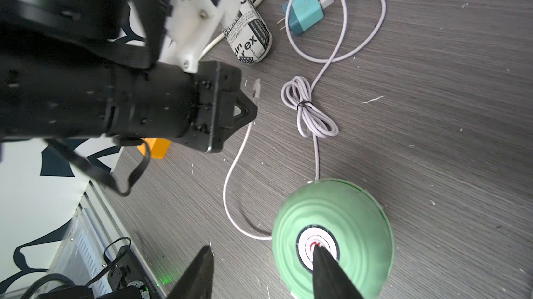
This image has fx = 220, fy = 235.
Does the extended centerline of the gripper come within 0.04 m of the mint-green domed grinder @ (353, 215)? no
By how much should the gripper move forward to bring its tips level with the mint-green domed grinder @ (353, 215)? Ignoring sideways offset, the mint-green domed grinder @ (353, 215) is ahead of the fingertips along the approach axis by 0.042 m.
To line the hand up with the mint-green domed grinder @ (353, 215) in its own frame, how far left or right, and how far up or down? In the gripper frame, pointing the fingers straight at the mint-green domed grinder @ (353, 215) calls for a shift of 0.056 m right and 0.020 m down.
